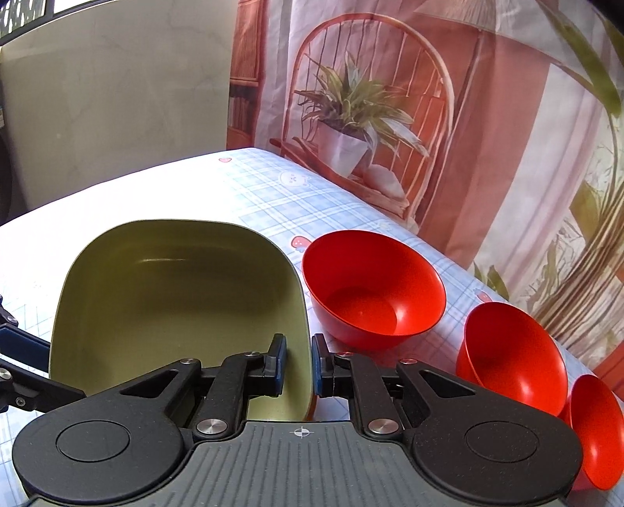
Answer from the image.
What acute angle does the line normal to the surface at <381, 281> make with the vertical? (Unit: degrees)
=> Approx. 64°.
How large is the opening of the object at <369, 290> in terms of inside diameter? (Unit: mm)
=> Approx. 112 millimetres.
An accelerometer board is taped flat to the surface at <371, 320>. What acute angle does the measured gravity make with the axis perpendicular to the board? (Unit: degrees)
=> Approx. 3°.
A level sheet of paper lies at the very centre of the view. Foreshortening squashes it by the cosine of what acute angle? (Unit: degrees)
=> Approx. 53°.
